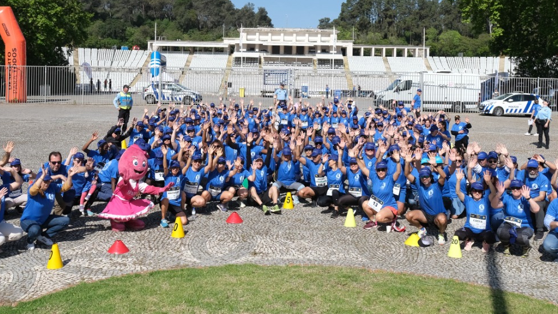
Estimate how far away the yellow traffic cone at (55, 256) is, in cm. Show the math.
Opposite edges: (57, 243), (50, 269)
True size: about 31.6 cm
Size in the image = sqrt((57 - 50)^2 + (269 - 243)^2) = 27 px
Focal length: about 630 px
Distance from the camera = focal length * true size / size in the image = 630 * 31.6 / 27 = 737.3 cm
